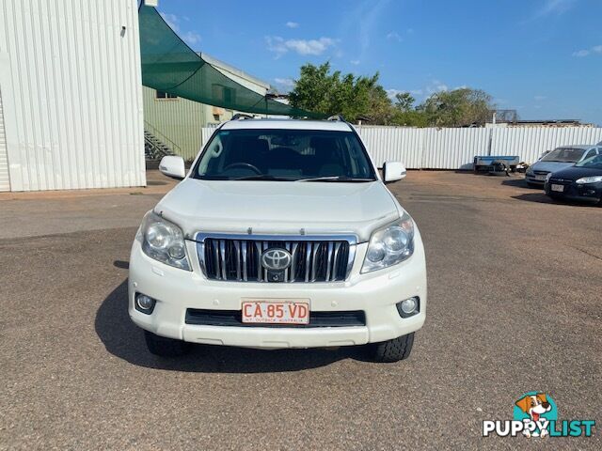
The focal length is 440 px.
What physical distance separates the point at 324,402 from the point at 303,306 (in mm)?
626

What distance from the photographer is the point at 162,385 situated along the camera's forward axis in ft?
8.94

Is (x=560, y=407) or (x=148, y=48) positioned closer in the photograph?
(x=560, y=407)

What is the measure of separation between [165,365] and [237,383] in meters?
0.55

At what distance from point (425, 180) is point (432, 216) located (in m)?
9.14

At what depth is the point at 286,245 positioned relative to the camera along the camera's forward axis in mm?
2494

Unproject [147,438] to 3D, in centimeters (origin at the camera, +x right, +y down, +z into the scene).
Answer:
(-79, 110, 227)

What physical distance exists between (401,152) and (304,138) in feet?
63.9

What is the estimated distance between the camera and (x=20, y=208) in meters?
9.14

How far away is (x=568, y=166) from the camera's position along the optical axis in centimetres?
1243

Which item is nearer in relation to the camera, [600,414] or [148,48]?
[600,414]

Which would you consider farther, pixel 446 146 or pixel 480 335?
pixel 446 146

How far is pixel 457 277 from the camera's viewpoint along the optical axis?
5.02 meters

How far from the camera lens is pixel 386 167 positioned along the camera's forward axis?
4.27 metres

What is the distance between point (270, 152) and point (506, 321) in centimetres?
256

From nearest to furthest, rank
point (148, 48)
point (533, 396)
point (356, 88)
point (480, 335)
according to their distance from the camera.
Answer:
1. point (533, 396)
2. point (480, 335)
3. point (148, 48)
4. point (356, 88)

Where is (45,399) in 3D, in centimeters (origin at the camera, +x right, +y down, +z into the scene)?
(-149, 101, 255)

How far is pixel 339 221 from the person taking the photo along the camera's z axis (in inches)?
102

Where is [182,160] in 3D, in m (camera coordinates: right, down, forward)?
(-1.14, -0.62, 4.19)

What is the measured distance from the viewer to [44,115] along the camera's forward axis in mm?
11219

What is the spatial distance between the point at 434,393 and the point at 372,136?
2109cm

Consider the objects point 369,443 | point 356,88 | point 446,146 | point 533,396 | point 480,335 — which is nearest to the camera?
point 369,443

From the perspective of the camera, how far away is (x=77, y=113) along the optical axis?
11578 mm
